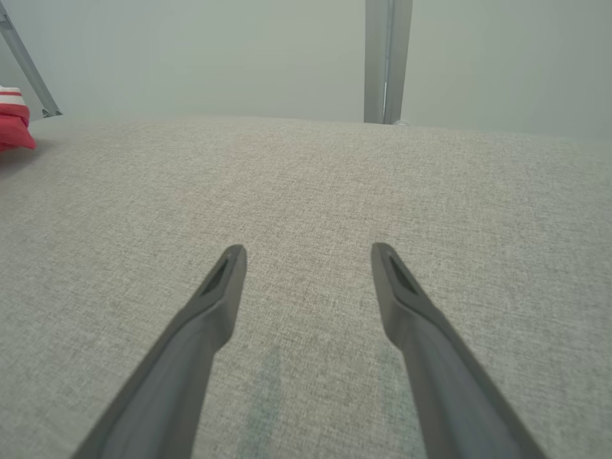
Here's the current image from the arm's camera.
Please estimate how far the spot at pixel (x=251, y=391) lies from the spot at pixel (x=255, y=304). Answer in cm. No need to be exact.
~4 centimetres

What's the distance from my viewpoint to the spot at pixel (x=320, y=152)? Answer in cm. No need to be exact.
28 centimetres, roughly.

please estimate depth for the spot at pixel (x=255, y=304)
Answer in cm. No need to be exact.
Close to 16 centimetres.

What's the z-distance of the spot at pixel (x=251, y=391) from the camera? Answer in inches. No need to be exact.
Maybe 5 inches.

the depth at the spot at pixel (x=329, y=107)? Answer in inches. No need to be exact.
I'd estimate 26 inches.

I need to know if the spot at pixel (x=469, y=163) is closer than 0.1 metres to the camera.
No

